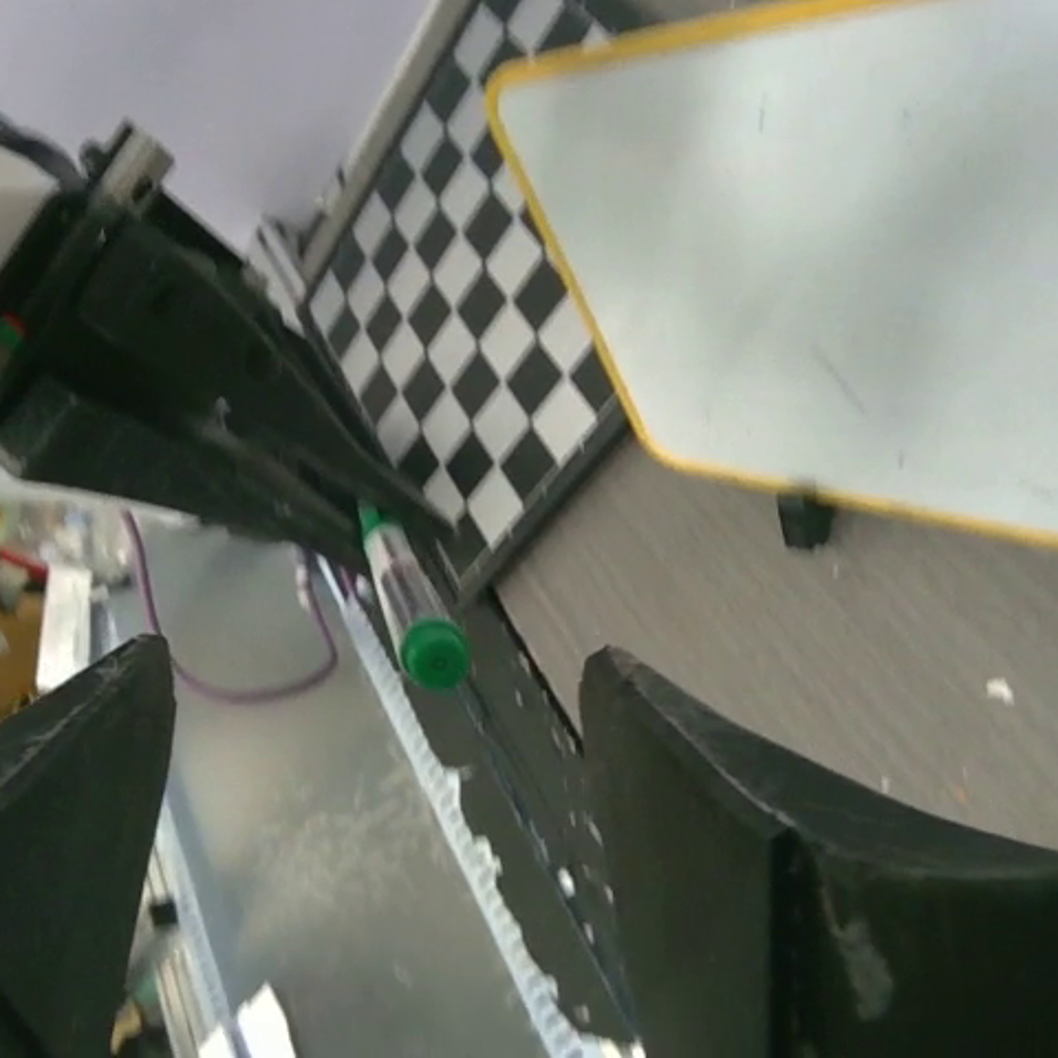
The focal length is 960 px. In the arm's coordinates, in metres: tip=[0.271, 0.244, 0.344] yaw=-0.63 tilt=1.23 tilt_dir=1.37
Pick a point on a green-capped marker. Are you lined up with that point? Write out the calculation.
Green-capped marker: at (430, 640)
Going straight down, the gripper lands at: (1044, 676)
Gap right in the picture: about -0.014 m
Gap up in the picture: about 0.004 m
Picture right, in the arm's axes = (cos(yaw), sin(yaw)) = (cos(-0.63), sin(-0.63)) = (0.808, -0.589)
Picture up, in the arm's axes = (-sin(yaw), cos(yaw)) = (0.589, 0.808)
Move = gap right * picture right + gap up * picture up = -0.014 * (0.808, -0.589) + 0.004 * (0.589, 0.808) = (-0.009, 0.011) m
Goal = tip + move = (0.271, 0.244) + (-0.009, 0.011) = (0.262, 0.255) m
Length of the move = sqrt((-0.009)^2 + 0.011^2) = 0.014 m
Lined up (within 0.02 m)? 0.014 < 0.02, so yes
